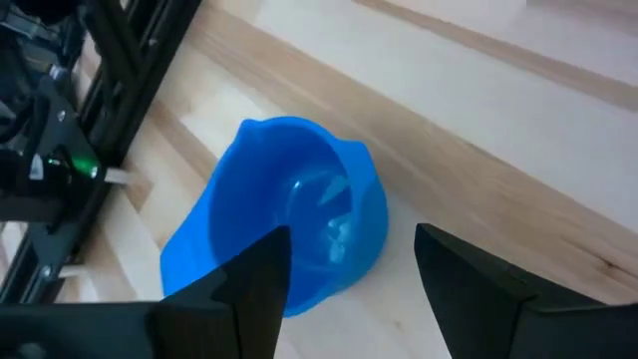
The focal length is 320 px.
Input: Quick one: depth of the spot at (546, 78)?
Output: Depth: 0.124 m.
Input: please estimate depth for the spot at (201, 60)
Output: The depth is 0.247 m.
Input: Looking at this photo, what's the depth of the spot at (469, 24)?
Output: Approximately 0.142 m.
